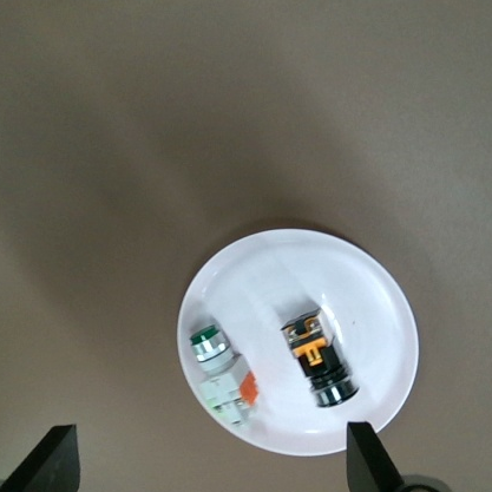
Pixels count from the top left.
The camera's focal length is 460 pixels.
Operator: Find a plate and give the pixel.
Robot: column 381, row 312
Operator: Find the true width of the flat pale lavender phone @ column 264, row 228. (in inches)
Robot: I don't see the flat pale lavender phone anywhere in the frame.
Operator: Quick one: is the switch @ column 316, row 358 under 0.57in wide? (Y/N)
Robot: N
